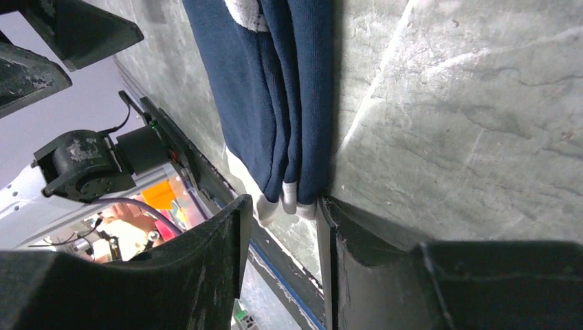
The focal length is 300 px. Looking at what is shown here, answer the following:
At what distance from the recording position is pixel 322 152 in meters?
0.121

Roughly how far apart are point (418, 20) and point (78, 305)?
85mm

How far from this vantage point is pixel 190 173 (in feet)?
1.300

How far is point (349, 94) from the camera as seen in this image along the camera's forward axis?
103mm

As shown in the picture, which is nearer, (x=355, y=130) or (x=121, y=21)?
(x=355, y=130)

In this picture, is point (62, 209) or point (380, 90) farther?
point (62, 209)

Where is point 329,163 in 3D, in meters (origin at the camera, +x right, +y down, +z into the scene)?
(0.015, 0.000, 0.133)

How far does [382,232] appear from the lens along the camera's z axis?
4.85 inches

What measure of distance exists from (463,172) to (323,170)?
0.059m

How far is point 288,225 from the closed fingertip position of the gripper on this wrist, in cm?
6.7

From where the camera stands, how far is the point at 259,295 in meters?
0.416

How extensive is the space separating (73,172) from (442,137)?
40.5 cm

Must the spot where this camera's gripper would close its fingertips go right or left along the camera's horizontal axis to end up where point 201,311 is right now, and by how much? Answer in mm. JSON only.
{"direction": "left", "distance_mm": 17}

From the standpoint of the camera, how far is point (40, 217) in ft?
1.198

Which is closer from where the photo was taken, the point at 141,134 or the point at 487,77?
the point at 487,77

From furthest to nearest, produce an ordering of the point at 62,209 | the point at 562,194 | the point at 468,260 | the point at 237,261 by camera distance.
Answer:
the point at 62,209
the point at 237,261
the point at 562,194
the point at 468,260

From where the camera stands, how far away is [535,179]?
0.067 meters

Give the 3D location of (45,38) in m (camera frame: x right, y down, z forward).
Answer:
(-0.198, -0.098, 0.233)

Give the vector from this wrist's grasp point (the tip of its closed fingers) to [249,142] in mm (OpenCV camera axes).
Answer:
(-19, -30, 7)

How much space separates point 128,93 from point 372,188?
683mm

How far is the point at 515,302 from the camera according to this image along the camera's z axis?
0.031m

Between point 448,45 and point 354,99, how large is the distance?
3.7 centimetres

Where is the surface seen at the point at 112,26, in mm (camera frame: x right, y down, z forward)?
(-141, -105, 225)

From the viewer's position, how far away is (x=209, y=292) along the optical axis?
7.6 cm

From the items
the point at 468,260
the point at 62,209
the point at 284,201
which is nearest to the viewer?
the point at 468,260

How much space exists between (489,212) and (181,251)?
8.4cm

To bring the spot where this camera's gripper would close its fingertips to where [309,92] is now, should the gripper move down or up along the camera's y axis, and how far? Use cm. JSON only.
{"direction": "up", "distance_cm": 4.4}
